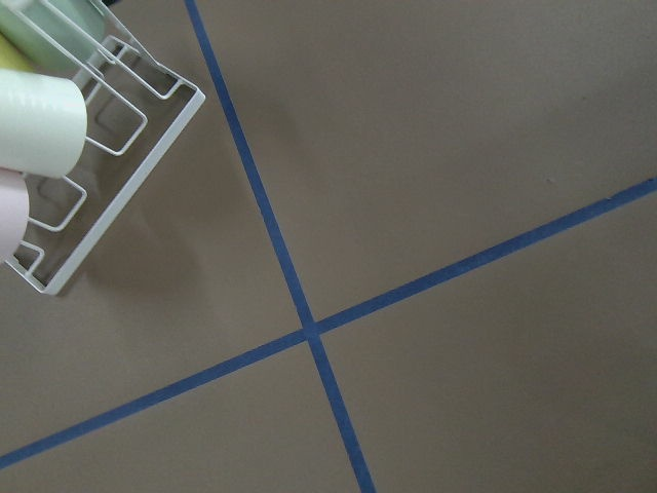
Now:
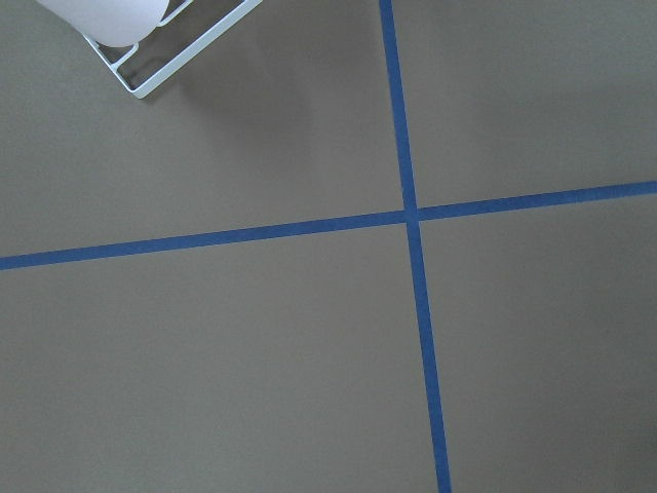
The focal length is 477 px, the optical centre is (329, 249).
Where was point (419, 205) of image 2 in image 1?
[316, 319]
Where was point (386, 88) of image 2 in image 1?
[260, 220]
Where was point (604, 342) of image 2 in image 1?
[553, 413]
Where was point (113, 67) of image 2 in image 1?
[27, 274]
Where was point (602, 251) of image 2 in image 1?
[514, 312]
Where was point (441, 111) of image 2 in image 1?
[314, 224]
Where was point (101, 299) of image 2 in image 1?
out of view
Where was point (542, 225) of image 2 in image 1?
[442, 303]
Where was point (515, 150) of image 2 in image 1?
[393, 239]
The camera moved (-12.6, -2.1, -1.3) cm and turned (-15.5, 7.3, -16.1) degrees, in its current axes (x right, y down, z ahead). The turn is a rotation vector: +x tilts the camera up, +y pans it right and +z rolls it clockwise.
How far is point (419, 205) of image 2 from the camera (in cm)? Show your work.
In image 1: (316, 319)
Lens distortion: small
Without the rotation = (316, 319) rotated by (15.5, -7.3, 16.1) degrees = (254, 176)
Disparity in x = 254 - 419 = -165 px
Pixels from centre = 254 - 329 = -75 px
Depth = (focal length * move right - pixels from centre * move ahead) / disparity = (477 * (-12.6) - (-75) * (-1.3)) / (-165) = (-6010.2 - 97.5) / (-165) = -6107.7 / (-165) = 37.0 cm
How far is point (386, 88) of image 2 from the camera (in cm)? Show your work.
In image 1: (260, 220)
Lens distortion: small
Without the rotation = (260, 220) rotated by (15.5, -7.3, 16.1) degrees = (222, 55)
Disparity in x = 222 - 386 = -164 px
Pixels from centre = 222 - 329 = -107 px
Depth = (focal length * move right - pixels from centre * move ahead) / disparity = (477 * (-12.6) - (-107) * (-1.3)) / (-164) = (-6010.2 - 139.1) / (-164) = -6149.3 / (-164) = 37.5 cm
